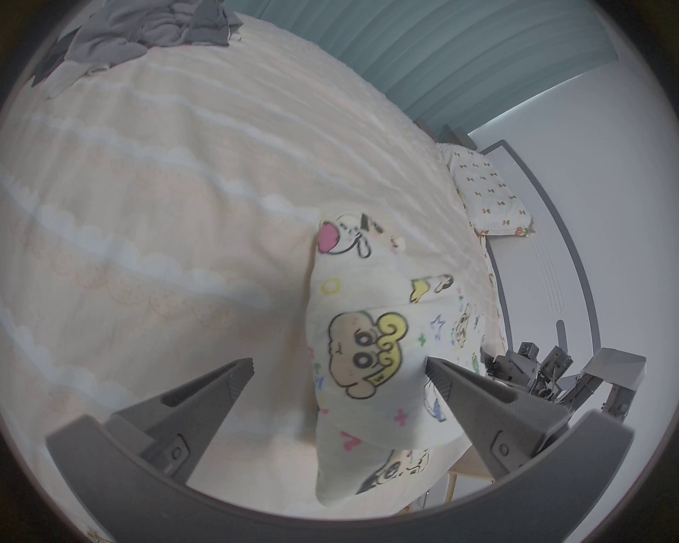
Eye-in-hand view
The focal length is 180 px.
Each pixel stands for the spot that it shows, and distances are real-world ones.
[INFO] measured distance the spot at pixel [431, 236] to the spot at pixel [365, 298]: 27.7 cm
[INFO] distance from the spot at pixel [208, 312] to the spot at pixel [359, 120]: 42.2 cm
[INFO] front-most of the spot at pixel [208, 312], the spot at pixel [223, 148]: the spot at pixel [208, 312]
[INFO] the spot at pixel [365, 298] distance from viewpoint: 9.9 cm
